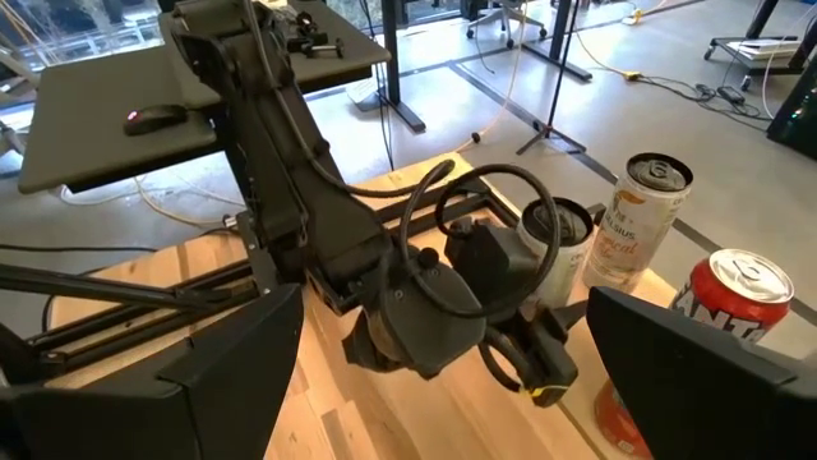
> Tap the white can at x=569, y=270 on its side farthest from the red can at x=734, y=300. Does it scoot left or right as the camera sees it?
right
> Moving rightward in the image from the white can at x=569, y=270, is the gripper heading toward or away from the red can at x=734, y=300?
toward
